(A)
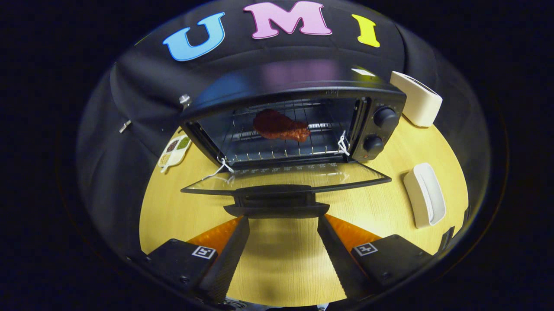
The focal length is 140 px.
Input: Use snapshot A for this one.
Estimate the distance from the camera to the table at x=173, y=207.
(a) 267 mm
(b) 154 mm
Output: (a) 267 mm
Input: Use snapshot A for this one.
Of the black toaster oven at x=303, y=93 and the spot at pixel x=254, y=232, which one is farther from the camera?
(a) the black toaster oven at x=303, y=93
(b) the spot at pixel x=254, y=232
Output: (b) the spot at pixel x=254, y=232
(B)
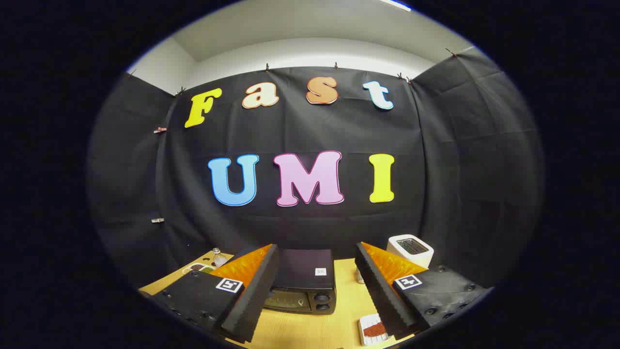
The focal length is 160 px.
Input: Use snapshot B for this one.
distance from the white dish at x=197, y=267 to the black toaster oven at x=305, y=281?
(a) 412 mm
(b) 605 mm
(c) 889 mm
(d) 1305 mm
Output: (b) 605 mm
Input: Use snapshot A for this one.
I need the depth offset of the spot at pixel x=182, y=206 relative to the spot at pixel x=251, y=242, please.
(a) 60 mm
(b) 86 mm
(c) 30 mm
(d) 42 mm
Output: (a) 60 mm
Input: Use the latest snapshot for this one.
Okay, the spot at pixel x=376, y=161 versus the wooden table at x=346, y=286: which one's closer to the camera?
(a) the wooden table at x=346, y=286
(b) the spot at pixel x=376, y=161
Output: (a) the wooden table at x=346, y=286
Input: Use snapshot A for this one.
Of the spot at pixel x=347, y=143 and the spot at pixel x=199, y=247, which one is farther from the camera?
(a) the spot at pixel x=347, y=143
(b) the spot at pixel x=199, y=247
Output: (a) the spot at pixel x=347, y=143
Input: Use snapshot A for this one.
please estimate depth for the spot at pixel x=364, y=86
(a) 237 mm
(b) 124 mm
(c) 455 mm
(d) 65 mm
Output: (b) 124 mm
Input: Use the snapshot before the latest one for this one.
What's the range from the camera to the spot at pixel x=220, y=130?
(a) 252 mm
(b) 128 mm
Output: (a) 252 mm
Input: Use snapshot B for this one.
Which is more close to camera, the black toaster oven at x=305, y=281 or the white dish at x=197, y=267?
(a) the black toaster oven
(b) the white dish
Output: (a) the black toaster oven
